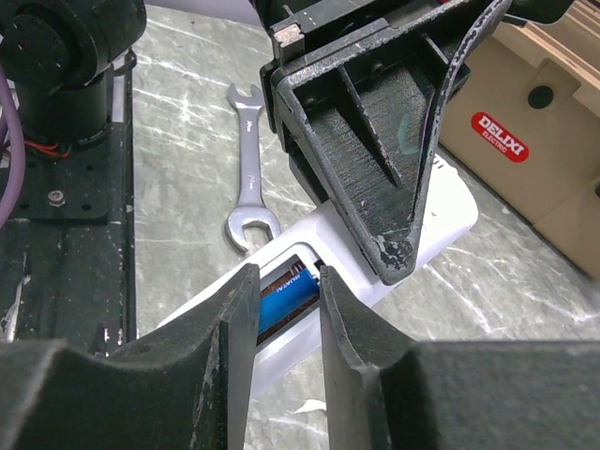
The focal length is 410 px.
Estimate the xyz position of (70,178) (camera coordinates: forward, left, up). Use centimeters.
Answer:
(31.6, 17.8, 3.6)

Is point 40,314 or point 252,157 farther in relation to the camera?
point 252,157

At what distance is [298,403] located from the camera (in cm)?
28.5

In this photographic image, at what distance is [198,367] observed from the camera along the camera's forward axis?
6.6 cm

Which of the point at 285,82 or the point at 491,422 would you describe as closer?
the point at 491,422

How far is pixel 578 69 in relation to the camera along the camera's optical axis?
37.7cm

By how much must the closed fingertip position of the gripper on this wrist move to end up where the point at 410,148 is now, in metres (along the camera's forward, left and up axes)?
(0.006, -0.047, 0.047)

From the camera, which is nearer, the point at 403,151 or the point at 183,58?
the point at 403,151

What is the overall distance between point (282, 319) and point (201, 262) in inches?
7.48

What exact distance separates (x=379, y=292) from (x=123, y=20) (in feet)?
0.802

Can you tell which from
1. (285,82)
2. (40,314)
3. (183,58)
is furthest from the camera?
(183,58)

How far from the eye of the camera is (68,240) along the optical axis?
11.65 inches

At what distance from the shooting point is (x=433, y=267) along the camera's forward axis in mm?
407

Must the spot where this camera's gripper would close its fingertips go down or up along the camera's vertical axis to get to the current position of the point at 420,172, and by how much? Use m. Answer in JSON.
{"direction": "up", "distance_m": 0.038}

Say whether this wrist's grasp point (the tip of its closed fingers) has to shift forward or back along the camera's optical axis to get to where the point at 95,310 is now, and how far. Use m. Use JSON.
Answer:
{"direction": "forward", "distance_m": 0.125}

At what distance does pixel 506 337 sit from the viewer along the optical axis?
0.386m

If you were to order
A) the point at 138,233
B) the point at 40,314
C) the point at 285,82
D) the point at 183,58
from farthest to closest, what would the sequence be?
the point at 183,58, the point at 138,233, the point at 40,314, the point at 285,82

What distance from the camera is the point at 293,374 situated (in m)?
0.296

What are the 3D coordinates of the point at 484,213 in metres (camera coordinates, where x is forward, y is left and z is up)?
(0.490, -0.223, 0.014)

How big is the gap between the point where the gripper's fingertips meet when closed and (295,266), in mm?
7

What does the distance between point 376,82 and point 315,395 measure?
0.223 meters

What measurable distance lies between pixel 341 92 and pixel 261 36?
0.463 m

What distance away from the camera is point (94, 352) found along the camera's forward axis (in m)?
0.261

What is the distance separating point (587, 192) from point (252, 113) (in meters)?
0.373

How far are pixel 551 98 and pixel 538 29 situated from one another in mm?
70

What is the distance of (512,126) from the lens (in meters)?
0.458

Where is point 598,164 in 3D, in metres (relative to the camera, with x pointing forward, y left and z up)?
(0.412, -0.307, 0.062)
